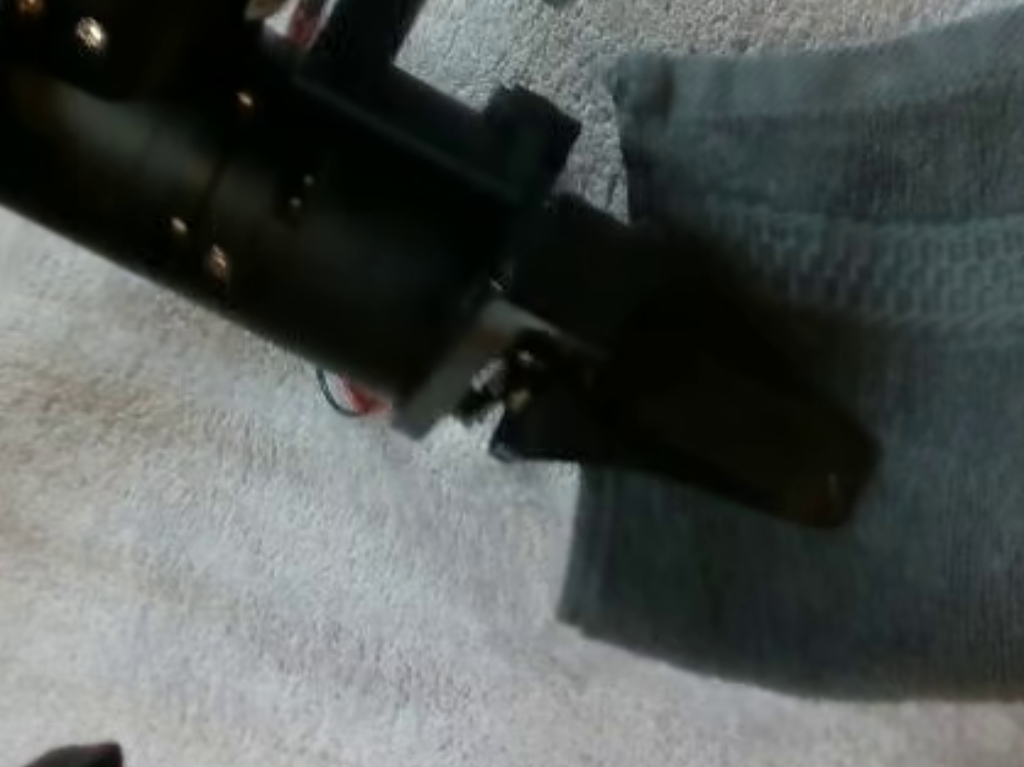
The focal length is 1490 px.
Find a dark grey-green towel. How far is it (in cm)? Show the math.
Position in the image: (993, 209)
Edges: (921, 35), (921, 694)
Apparent span = 694 - 35 = 659 px
Actual span: about 16.4 cm
Distance from the camera = focal length * actual span / apparent span = 1490 * 16.4 / 659 = 37.1 cm
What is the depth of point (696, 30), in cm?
41.6
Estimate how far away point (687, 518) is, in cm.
36.9
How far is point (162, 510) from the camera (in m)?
0.462
